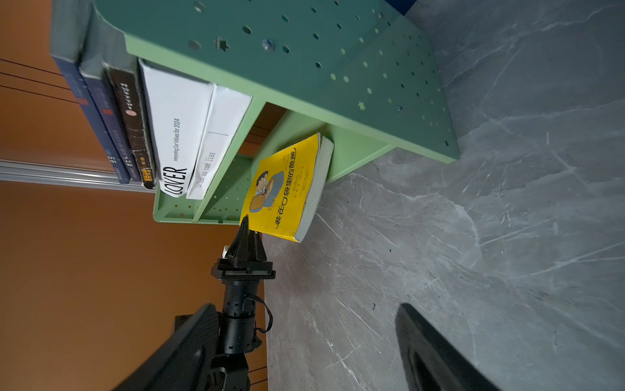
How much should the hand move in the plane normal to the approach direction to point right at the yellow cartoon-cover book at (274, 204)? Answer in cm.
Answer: left 4.7, then down 9.6
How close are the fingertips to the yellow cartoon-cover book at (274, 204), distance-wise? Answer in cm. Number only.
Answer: 27.5
